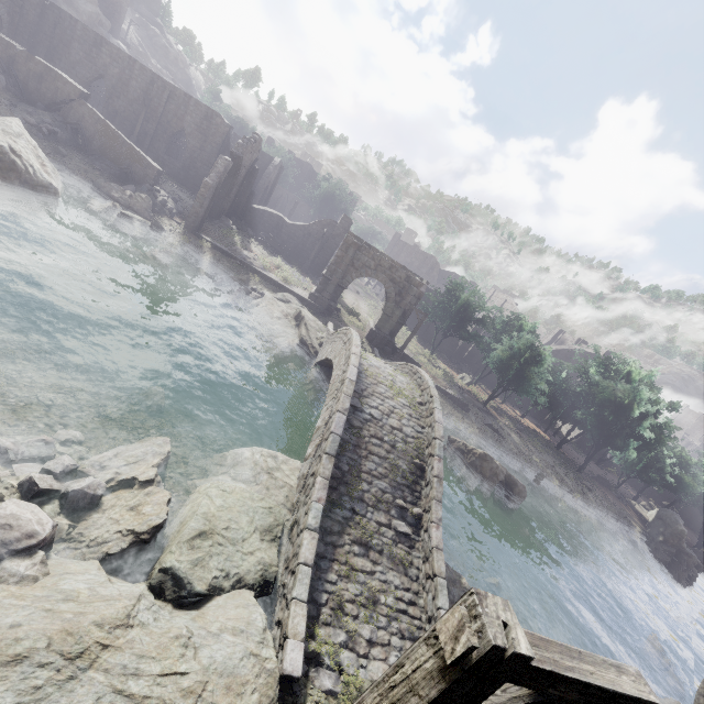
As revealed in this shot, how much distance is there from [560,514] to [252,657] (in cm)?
2918

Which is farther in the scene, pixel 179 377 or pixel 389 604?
pixel 179 377

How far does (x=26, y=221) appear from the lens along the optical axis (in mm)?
16953

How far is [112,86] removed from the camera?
3122 cm

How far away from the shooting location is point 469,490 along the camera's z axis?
70.1 ft

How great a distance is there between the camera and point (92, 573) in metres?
5.90

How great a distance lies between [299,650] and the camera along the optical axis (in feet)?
20.0

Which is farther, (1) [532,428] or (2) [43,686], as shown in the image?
(1) [532,428]

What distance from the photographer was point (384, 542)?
31.7 feet

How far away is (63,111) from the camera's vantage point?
23938mm

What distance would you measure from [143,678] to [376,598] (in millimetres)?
5233

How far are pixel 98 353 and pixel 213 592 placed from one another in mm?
9900

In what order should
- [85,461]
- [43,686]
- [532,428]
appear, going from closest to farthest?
[43,686] → [85,461] → [532,428]

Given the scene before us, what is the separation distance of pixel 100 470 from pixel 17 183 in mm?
16395

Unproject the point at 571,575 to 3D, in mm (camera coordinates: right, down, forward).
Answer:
(12927, 13186, 20734)

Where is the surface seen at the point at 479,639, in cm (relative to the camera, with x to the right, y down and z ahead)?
(63, 144, 176)

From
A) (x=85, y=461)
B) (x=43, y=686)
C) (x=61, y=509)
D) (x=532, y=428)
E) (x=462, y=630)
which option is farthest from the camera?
(x=532, y=428)

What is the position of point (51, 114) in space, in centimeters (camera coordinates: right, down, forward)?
(-2019, -1591, 2362)

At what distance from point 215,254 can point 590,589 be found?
32306mm

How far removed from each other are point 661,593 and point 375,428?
33263 millimetres

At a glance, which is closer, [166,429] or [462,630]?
[462,630]

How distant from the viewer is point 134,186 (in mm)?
24531

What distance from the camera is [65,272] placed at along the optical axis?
1606 centimetres
